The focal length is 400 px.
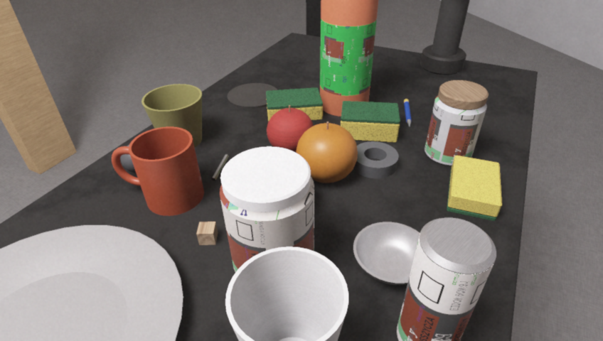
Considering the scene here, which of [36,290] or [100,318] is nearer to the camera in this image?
[100,318]

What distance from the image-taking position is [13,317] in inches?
15.20

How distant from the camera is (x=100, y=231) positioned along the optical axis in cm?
45.6

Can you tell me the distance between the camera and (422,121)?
0.67 metres

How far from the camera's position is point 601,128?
203.2cm

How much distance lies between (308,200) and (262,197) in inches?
1.84

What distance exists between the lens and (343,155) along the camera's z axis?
19.71 inches

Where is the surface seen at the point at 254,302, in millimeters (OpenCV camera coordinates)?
(-38, 107, 320)

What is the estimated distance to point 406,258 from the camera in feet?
1.43

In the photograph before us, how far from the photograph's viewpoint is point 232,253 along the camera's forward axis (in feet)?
1.31

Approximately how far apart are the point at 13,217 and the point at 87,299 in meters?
0.20

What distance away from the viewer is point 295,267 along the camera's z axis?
0.32 meters

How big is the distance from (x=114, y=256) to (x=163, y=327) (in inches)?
4.63

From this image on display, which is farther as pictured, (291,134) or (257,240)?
(291,134)

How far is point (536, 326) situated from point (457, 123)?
3.206 feet

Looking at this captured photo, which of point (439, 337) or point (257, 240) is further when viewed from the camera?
point (257, 240)

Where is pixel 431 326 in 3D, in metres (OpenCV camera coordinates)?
(0.102, 0.123, 0.311)
